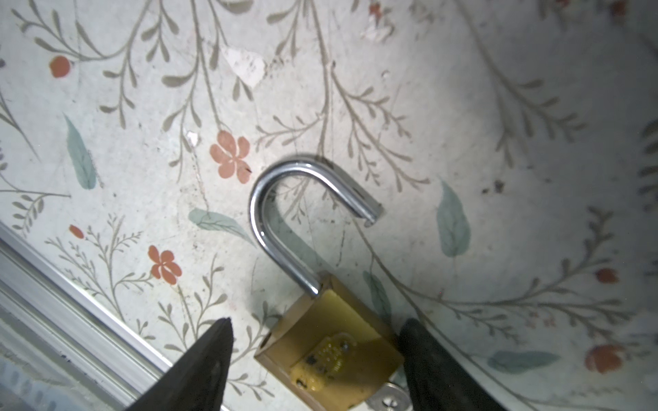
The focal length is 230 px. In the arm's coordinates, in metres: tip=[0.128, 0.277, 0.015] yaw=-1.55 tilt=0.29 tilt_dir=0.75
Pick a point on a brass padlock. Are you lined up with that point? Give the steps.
Brass padlock: at (331, 343)
Going straight down, the gripper lands at: (314, 332)
Error right in the image ~ 0.008 m
Error up in the image ~ 0.003 m
Image right, in the arm's axes = (cos(yaw), sin(yaw)) = (cos(-1.55), sin(-1.55)) = (0.021, -1.000)
Image up, in the arm's axes = (-sin(yaw), cos(yaw)) = (1.000, 0.021)
Move = error right * image right + error up * image up = 0.008 * (0.021, -1.000) + 0.003 * (1.000, 0.021) = (0.003, -0.008) m
Goal = tip + move = (0.128, 0.277) + (0.003, -0.008) = (0.131, 0.269) m
Distance to move = sqrt(0.003**2 + (-0.008)**2) = 0.009 m
Lined up (within 0.02 m)? 0.009 < 0.02, so yes
